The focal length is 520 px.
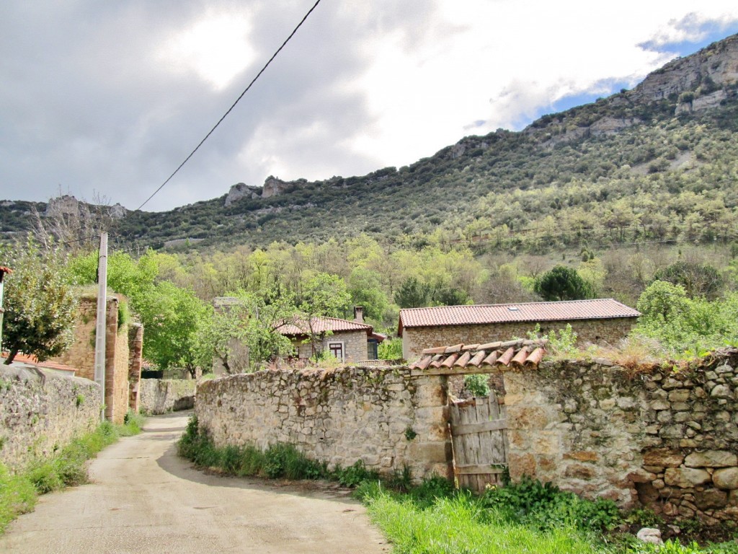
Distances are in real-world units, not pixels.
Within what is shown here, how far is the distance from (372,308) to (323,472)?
41941 mm

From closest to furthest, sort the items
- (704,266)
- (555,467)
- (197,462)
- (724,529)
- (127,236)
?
(724,529) → (555,467) → (197,462) → (704,266) → (127,236)

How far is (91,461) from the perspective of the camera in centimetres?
1249

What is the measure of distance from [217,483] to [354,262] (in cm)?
5262

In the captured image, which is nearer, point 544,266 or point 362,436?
point 362,436

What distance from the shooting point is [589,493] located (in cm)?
650

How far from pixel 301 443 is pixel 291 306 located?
1237 cm

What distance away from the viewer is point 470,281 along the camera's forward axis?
5356cm

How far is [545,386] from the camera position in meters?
6.96

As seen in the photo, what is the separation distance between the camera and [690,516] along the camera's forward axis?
597 centimetres

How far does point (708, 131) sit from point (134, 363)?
8017 cm

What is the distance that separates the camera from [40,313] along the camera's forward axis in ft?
40.4

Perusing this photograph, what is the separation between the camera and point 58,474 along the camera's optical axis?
8930 millimetres

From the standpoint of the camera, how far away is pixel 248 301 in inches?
842

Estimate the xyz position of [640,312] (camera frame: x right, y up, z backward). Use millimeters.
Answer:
(13863, -1823, -26531)

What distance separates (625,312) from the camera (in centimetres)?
2712

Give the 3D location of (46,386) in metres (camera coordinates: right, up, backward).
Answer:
(-6.16, -2.08, -9.91)

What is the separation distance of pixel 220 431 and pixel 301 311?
1051 centimetres

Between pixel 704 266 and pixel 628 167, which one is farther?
pixel 628 167

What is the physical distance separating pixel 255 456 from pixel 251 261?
46.8m

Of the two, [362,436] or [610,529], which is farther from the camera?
[362,436]

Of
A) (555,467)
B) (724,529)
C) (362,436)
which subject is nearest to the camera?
(724,529)

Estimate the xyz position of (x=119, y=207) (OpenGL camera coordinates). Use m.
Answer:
(-17.84, 4.97, -37.09)
